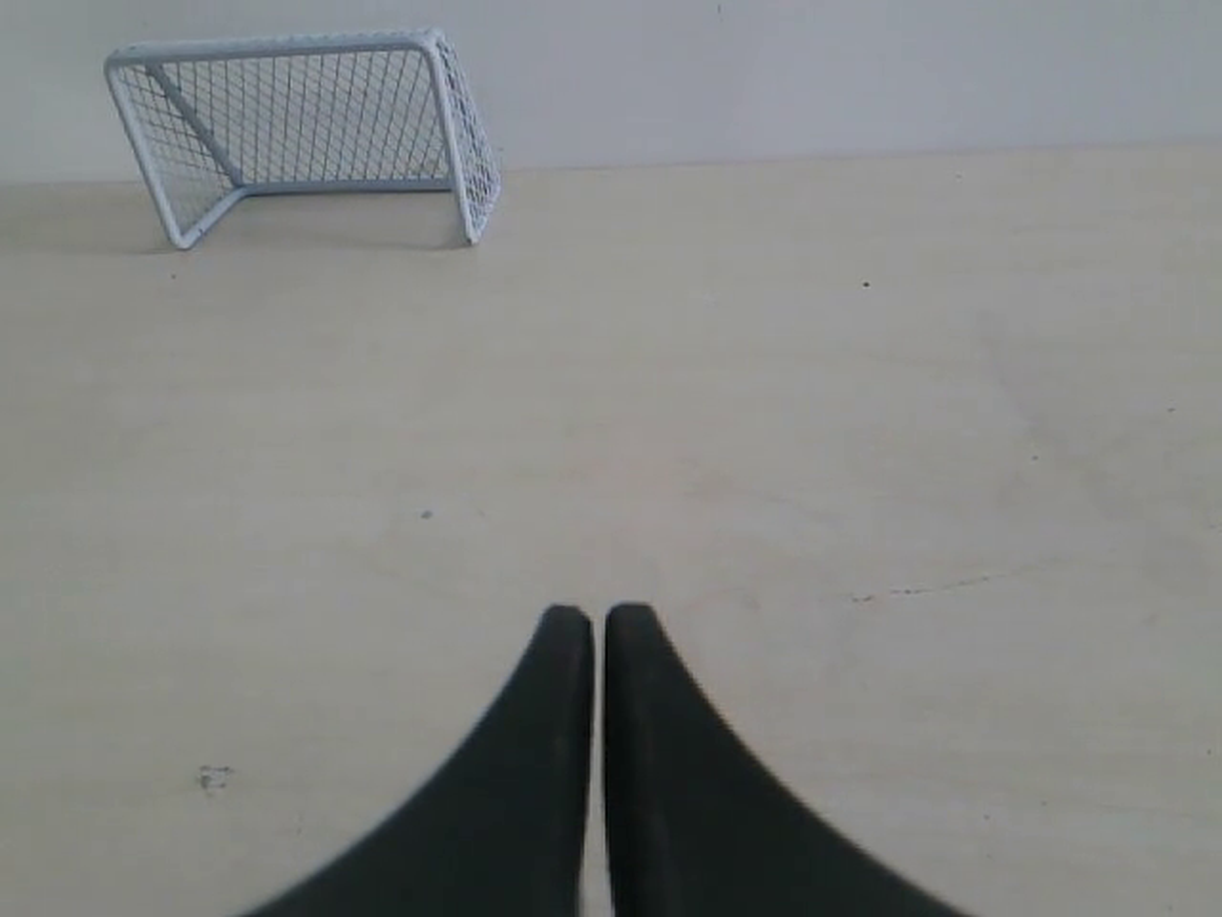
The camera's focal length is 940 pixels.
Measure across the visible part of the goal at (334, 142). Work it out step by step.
Physical size ≈ 21.7 cm
Opposite edges: (134, 153), (485, 135)
Size in the image = √((485 - 134)² + (153 - 135)²) = 351 px
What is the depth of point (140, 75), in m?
0.57
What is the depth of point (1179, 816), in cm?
26.5
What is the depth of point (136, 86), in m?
0.58
